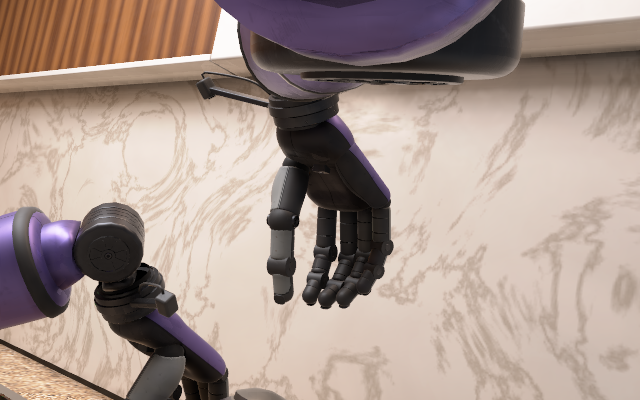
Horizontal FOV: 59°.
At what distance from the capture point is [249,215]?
54.50 inches

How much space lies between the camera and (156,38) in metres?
1.591

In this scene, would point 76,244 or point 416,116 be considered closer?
point 76,244

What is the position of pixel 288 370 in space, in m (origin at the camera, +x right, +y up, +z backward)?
(-0.069, -0.372, -1.224)

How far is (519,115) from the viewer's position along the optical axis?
104.9 cm

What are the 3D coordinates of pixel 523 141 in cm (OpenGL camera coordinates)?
(37.5, 10.8, -103.4)

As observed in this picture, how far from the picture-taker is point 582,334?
91.4cm

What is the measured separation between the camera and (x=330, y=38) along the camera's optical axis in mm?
149

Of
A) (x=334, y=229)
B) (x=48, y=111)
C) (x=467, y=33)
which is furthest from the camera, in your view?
(x=48, y=111)

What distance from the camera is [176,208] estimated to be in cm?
154.4

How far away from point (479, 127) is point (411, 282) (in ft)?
1.083

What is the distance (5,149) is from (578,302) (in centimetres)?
211.0

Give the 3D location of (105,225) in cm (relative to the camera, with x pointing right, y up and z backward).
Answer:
(-25.8, -3.1, -67.5)

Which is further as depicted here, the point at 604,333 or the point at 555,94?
the point at 555,94

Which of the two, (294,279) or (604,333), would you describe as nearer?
(604,333)

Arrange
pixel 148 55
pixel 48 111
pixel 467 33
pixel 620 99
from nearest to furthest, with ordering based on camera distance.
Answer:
pixel 467 33
pixel 620 99
pixel 148 55
pixel 48 111

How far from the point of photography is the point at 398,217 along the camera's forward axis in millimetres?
1149

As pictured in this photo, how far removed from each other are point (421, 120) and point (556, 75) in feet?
0.884

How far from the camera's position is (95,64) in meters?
1.748

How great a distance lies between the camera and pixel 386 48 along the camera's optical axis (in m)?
0.149

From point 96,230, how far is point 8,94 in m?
1.936

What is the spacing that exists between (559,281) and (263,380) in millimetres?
670

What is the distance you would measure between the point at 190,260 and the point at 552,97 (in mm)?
950
